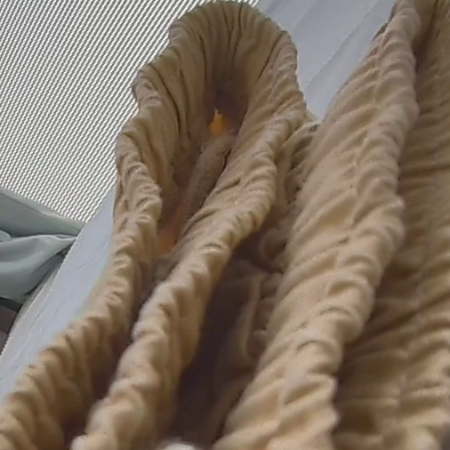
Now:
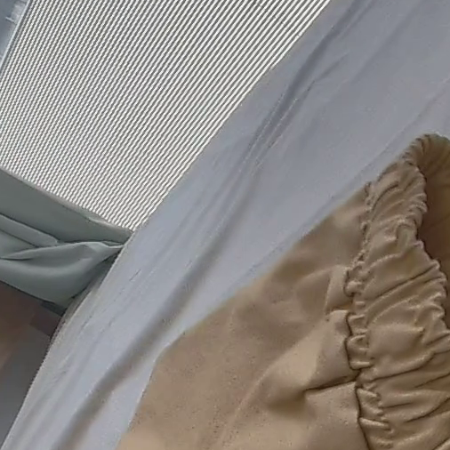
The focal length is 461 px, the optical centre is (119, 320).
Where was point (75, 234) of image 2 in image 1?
[28, 228]
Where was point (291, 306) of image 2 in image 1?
moved
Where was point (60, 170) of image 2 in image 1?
[10, 164]
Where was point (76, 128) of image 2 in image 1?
[25, 121]
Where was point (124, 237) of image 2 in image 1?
[77, 230]
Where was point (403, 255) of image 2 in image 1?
moved
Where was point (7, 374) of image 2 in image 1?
out of view
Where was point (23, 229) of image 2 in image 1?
out of view
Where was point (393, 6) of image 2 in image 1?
out of view
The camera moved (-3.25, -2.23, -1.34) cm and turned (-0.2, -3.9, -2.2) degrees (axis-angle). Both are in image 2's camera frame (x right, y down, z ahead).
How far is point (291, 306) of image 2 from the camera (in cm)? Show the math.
Same point in image 1: it moved, so can't triangulate
Depth by eye ≈ 17.0 cm
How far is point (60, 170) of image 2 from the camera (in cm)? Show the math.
Same point in image 1: (10, 164)
Lens distortion: too large to triangulate
Depth by eye ≈ 117.3 cm
